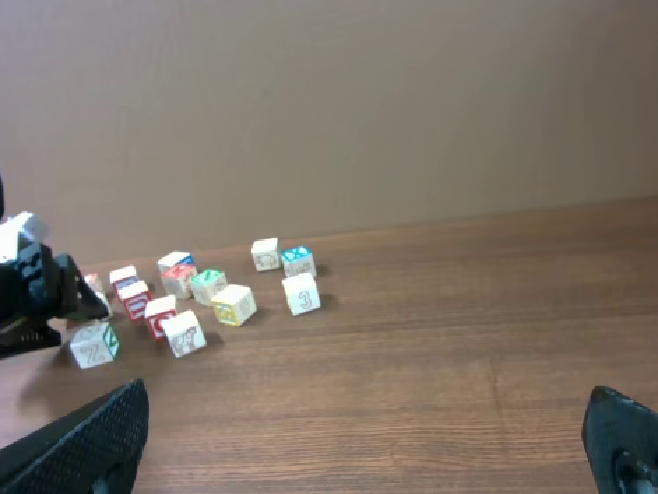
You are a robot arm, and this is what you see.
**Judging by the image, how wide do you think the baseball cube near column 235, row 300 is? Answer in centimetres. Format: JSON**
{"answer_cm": 4.5}

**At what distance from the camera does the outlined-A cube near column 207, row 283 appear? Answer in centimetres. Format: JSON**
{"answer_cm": 50.3}

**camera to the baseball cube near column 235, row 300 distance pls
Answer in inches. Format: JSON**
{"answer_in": 18.2}

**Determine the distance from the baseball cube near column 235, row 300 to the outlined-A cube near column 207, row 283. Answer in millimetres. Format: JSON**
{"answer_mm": 60}

